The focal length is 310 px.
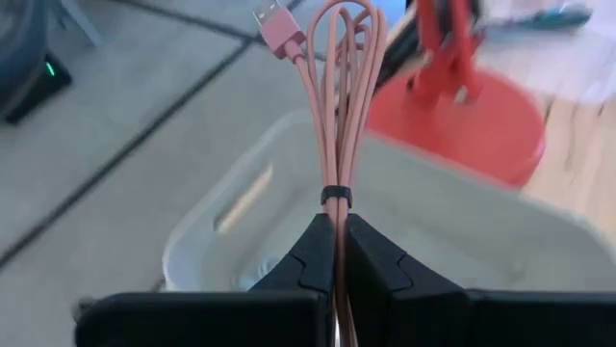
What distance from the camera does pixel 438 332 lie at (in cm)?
4.1

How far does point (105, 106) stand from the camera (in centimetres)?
210.6

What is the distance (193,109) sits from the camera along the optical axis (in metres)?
1.88

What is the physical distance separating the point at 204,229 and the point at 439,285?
172mm

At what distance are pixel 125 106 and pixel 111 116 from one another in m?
0.11

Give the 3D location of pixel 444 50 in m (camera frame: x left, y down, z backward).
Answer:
(-0.094, -0.088, -0.218)

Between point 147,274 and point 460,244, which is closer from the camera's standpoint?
point 460,244

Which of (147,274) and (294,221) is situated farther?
(147,274)

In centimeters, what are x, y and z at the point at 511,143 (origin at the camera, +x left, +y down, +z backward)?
(-15.9, -2.6, -24.4)

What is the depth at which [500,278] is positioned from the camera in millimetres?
213

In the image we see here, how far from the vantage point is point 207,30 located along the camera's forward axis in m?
2.34

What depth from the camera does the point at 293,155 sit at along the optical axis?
0.25m

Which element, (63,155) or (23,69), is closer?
(63,155)

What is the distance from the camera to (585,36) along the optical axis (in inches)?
12.80

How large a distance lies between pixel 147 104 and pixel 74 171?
584 millimetres

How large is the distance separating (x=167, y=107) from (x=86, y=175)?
61.4 cm

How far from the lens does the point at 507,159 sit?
238 mm

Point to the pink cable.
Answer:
(339,107)
